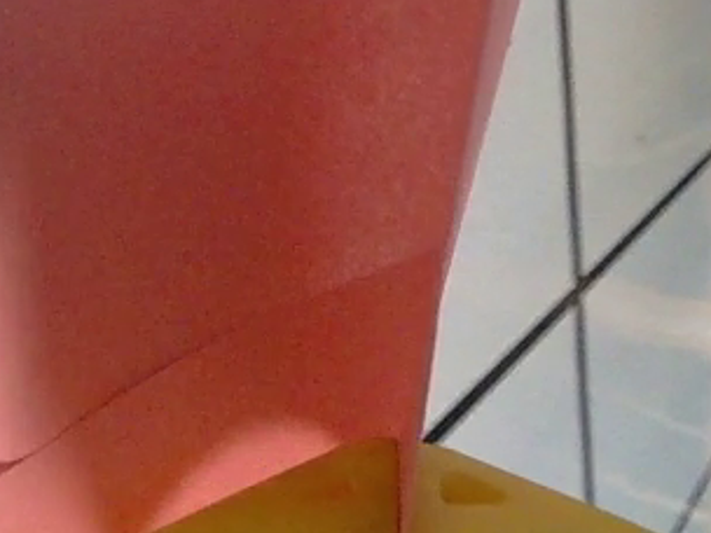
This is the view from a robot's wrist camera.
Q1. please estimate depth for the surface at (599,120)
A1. I'd say 7.2 inches.

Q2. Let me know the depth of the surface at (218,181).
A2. It's roughly 3.8 inches from the lens.

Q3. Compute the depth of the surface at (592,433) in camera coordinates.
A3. About 8.0 inches.

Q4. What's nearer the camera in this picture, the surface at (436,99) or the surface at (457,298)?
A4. That's the surface at (436,99).

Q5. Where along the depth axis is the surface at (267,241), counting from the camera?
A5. Its depth is about 4.0 inches.

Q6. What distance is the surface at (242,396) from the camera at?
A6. It's about 4.1 inches away.

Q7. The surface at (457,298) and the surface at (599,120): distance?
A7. 2.3 inches

